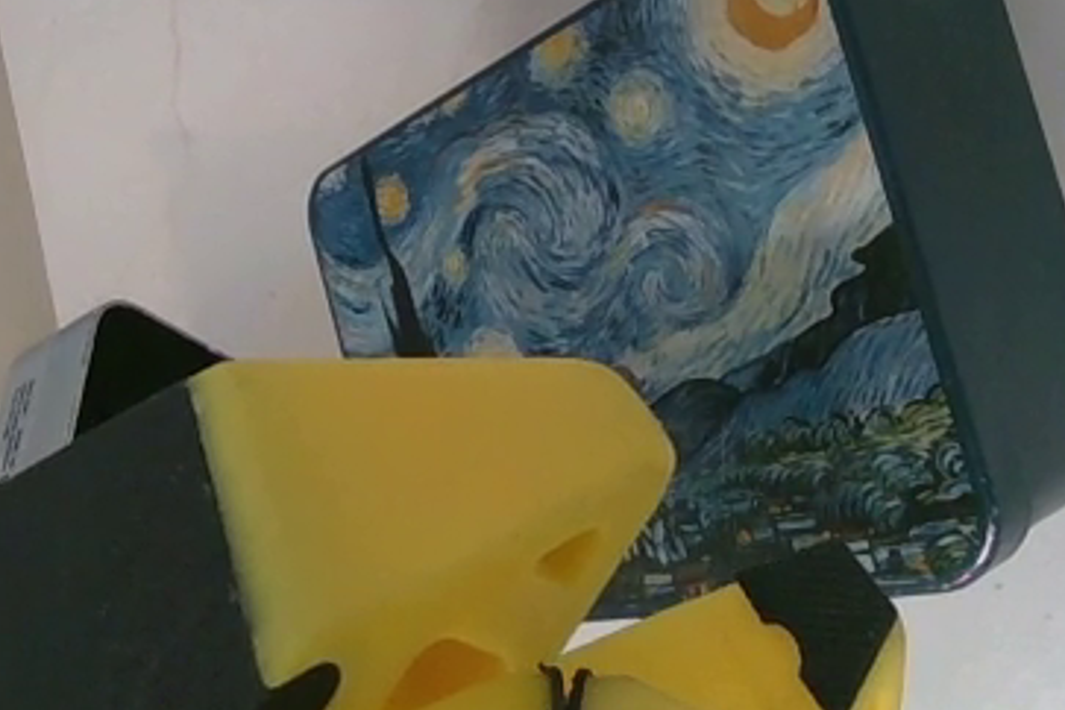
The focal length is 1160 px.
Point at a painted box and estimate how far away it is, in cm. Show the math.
Pixel: (761, 189)
Opposite edges: (575, 13), (933, 588)
Apparent size = sqrt((933 - 575)^2 + (588 - 13)^2) = 677 px
Actual size: about 13.4 cm
Distance from the camera = focal length * actual size / apparent size = 1160 * 13.4 / 677 = 23.0 cm
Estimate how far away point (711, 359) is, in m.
0.231
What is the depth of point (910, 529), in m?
0.205
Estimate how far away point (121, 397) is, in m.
0.180
